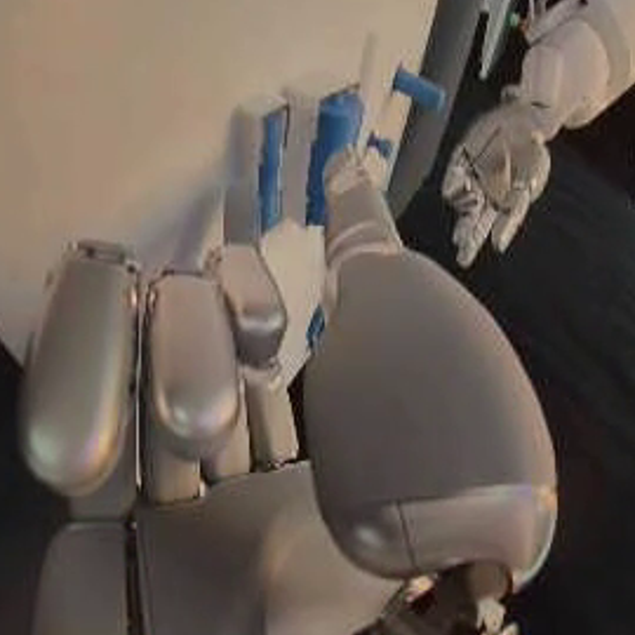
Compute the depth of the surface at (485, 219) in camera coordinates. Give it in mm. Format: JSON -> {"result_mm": 337}
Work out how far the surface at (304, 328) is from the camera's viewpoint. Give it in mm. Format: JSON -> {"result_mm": 349}
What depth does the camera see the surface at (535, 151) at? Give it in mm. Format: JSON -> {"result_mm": 307}
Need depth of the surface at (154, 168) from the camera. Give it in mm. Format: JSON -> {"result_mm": 99}
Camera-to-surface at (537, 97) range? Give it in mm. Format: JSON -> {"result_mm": 294}
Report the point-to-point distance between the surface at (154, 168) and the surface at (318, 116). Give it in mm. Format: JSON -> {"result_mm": 82}
